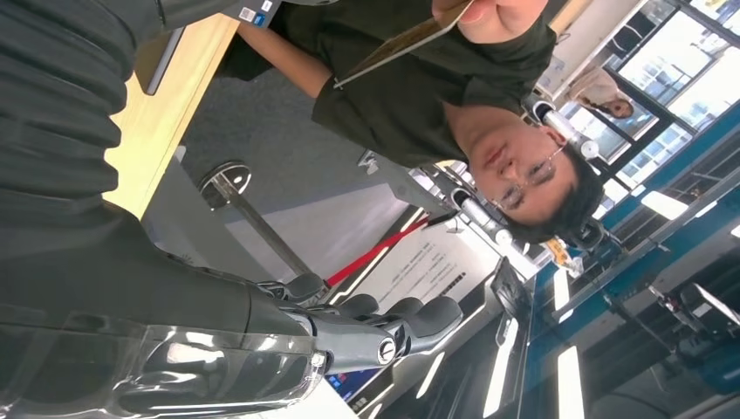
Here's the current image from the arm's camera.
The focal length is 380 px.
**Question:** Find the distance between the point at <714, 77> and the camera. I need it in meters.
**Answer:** 4.65 metres

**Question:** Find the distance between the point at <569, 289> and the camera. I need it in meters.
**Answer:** 4.32 metres

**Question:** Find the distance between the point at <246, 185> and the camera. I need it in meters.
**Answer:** 2.42 metres

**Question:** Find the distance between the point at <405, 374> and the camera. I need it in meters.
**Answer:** 5.97 metres

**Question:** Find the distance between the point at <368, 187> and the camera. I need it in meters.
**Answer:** 4.47 metres

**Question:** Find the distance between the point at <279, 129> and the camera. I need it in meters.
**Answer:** 2.37 metres

